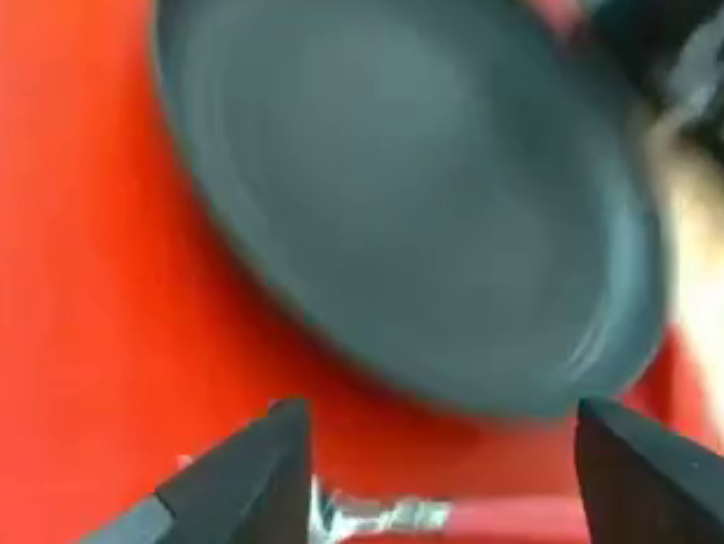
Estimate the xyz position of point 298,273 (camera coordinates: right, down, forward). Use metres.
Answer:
(-0.020, 0.001, 0.245)

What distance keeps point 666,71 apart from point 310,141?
0.879 ft

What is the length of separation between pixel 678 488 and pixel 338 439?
7.16 inches

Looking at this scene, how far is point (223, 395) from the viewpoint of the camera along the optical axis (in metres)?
0.236

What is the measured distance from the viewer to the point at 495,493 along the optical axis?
273mm

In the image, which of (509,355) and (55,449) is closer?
(55,449)

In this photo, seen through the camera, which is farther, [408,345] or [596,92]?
[596,92]

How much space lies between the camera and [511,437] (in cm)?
28.8

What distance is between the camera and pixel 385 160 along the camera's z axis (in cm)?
30.4

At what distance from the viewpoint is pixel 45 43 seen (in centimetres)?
25.8

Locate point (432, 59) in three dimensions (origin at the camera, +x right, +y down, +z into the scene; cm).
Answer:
(3.2, -9.5, 34.6)

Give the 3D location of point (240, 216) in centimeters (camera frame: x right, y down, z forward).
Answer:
(-3.8, -1.7, 24.0)

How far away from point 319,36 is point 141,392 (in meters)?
0.166

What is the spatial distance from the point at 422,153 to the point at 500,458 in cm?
12.7

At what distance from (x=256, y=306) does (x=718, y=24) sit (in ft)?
1.111

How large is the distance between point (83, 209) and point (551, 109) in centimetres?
22.3

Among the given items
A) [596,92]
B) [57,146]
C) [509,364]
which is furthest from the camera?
[596,92]

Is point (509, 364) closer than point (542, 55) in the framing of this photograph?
Yes

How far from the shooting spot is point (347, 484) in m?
0.244

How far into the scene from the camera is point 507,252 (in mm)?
312

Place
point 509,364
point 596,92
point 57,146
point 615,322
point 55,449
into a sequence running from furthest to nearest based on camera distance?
point 596,92 > point 615,322 > point 509,364 > point 57,146 > point 55,449

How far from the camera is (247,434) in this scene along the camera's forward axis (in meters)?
0.090

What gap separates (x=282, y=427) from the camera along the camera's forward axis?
9.2 cm
